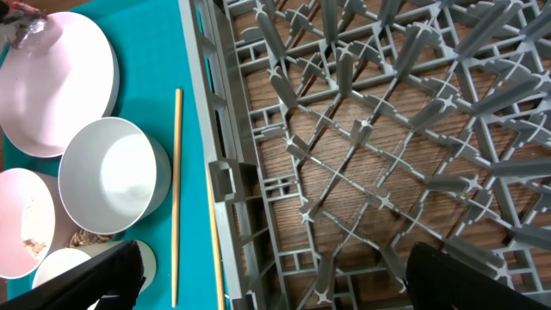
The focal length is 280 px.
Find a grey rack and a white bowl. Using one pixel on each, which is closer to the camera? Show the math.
Grey rack: at (238, 167), depth ≈ 23.7 cm
White bowl: at (114, 176), depth ≈ 32.9 cm
Compare the depths: 23.7 < 32.9
Closer: grey rack
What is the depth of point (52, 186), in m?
0.299
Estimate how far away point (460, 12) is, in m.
0.253
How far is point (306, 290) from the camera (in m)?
0.275
